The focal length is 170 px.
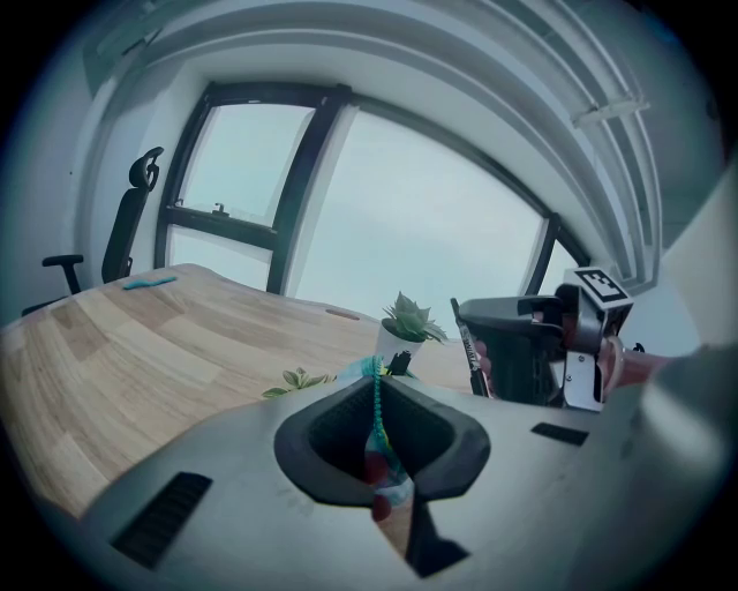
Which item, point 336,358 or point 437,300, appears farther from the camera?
point 437,300

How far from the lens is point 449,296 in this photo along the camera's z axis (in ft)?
3.430

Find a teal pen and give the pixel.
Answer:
(151,281)

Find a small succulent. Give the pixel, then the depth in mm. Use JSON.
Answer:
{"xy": [406, 327], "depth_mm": 352}

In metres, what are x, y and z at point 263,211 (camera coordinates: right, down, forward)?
(-0.579, -0.435, 0.788)

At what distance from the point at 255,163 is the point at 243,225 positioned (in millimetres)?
351

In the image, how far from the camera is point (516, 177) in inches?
32.51

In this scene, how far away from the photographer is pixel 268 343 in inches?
12.88

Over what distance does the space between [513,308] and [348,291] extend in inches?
34.39

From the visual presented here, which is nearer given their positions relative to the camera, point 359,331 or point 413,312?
point 413,312

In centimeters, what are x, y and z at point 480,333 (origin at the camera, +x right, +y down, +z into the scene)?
(11.5, 4.2, 16.7)

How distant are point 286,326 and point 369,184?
0.804 meters

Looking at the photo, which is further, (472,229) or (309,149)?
(472,229)

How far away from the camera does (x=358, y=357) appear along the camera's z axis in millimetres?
393

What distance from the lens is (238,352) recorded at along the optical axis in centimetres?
26.9

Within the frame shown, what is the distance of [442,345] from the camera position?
2.004 ft

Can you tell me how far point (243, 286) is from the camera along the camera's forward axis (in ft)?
1.733

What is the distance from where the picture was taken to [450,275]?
1009mm

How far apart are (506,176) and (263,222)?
148.7 centimetres
